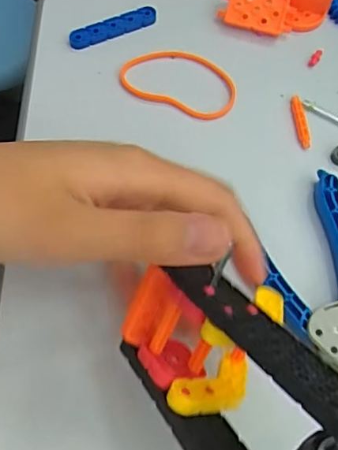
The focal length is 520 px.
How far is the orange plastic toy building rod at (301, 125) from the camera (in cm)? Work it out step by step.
Opposite edges: (294, 95), (307, 149)
Physical size ≈ 3.5 cm
Size in pixels = √((307 - 294)² + (149 - 95)²) = 56 px
Depth = focal length · physical size / size in pixels = 520 · 3.5 / 56 = 32.5 cm
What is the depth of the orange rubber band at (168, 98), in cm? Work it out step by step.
Opposite edges: (123, 64), (234, 104)
Physical size ≈ 7.6 cm
Size in pixels = √((234 - 123)² + (104 - 64)²) = 118 px
Depth = focal length · physical size / size in pixels = 520 · 7.6 / 118 = 33.5 cm
